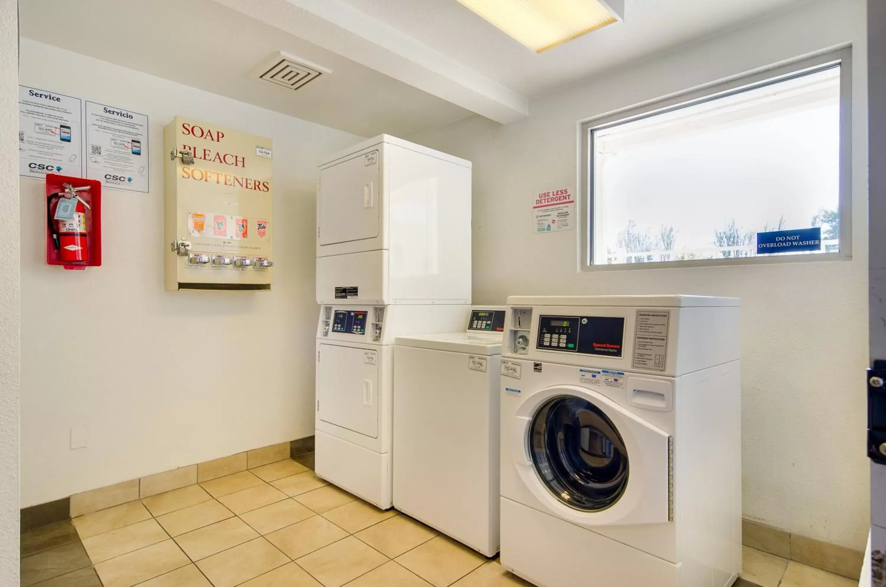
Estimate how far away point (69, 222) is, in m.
2.219
